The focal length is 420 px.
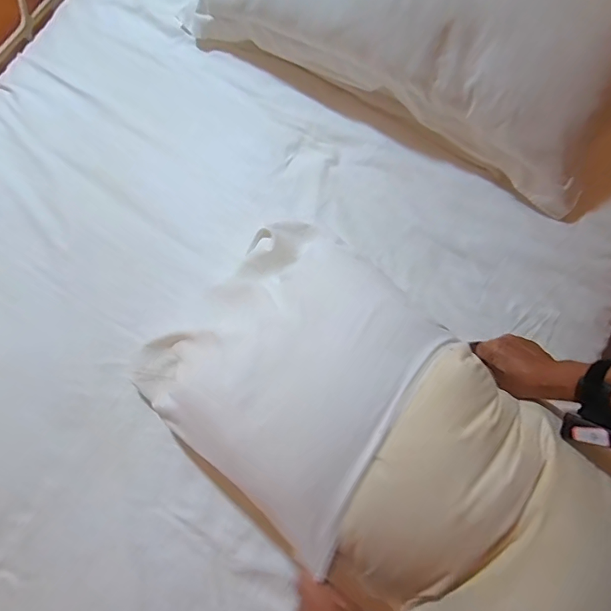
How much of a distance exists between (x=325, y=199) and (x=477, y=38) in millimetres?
348

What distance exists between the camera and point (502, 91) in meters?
0.666

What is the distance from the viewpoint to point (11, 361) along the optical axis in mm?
733

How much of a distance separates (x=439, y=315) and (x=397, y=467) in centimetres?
35.0

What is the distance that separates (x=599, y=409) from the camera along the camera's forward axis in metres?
0.500

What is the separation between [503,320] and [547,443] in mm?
278

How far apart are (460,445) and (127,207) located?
0.716 m

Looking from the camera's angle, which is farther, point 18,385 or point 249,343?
point 18,385

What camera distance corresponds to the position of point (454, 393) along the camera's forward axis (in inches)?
19.87

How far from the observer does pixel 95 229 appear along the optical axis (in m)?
0.807

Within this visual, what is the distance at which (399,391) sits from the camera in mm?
537

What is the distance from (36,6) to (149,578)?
5.882 ft

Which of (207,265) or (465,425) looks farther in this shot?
(207,265)

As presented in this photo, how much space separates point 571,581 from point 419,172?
2.234ft

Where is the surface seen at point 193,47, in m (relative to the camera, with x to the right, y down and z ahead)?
(-0.245, -0.566, 0.922)

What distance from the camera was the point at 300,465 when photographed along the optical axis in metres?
0.516

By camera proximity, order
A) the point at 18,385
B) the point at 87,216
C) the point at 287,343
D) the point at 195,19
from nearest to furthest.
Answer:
the point at 287,343
the point at 18,385
the point at 87,216
the point at 195,19

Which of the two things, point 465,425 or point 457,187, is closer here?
point 465,425

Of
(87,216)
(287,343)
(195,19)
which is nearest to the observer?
(287,343)

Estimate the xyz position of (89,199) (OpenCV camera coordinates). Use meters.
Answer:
(-0.426, -0.210, 0.825)

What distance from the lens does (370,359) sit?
21.79 inches

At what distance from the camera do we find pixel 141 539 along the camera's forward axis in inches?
26.03

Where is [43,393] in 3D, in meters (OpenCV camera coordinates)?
(-0.451, 0.151, 0.718)
